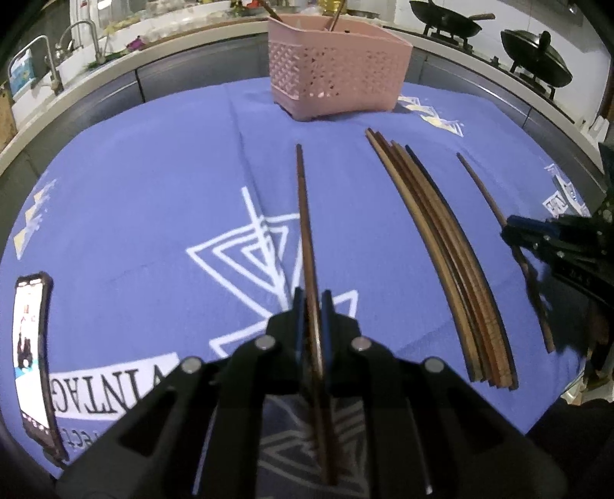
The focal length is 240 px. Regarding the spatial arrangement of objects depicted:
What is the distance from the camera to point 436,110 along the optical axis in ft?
1.039

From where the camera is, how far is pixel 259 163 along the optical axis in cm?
18.7

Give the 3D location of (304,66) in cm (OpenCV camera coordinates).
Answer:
(-0.7, -17.1, 18.4)

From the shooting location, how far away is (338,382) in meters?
0.069

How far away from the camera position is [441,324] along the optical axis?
125 millimetres

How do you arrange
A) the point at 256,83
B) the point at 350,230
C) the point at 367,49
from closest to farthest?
the point at 350,230
the point at 367,49
the point at 256,83

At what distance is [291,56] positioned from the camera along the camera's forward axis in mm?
178

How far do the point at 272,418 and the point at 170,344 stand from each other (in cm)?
6.8

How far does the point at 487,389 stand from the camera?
0.097 m

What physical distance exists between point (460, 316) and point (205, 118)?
0.316m

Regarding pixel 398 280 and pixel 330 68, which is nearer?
pixel 398 280

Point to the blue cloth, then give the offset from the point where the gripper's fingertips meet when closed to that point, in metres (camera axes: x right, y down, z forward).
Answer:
[153,184], offset (-0.138, -0.086, 0.039)

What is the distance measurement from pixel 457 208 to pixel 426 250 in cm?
6.6

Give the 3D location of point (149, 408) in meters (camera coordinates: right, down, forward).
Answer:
(-0.050, 0.051, 0.046)

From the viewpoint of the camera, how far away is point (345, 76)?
0.208 m

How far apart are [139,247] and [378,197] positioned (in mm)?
182

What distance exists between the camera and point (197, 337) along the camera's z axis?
111 millimetres

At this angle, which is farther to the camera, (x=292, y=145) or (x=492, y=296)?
(x=292, y=145)
